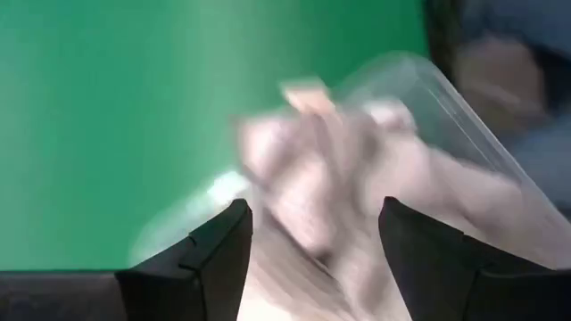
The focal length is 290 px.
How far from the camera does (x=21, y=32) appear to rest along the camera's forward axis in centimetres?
40.0

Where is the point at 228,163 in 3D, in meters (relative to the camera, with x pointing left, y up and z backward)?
(0.075, 0.000, -0.366)

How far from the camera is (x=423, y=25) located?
0.36m

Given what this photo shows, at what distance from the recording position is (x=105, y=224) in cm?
37.0

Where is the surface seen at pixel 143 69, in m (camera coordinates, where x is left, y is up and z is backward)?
(0.194, 0.125, -0.383)

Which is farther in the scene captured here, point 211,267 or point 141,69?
point 141,69

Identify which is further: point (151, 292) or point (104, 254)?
point (104, 254)

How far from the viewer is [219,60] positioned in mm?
377

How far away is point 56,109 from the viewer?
1.263 ft

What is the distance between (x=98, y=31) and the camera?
1.291 ft

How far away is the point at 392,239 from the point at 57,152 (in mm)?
447

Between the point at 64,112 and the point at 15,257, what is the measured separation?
19.9 centimetres

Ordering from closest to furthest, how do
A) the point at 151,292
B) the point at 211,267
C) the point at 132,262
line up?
1. the point at 151,292
2. the point at 211,267
3. the point at 132,262

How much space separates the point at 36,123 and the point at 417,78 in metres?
0.51

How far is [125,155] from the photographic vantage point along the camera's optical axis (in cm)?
37.4

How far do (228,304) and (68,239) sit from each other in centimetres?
40.4

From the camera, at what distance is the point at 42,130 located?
0.38 m
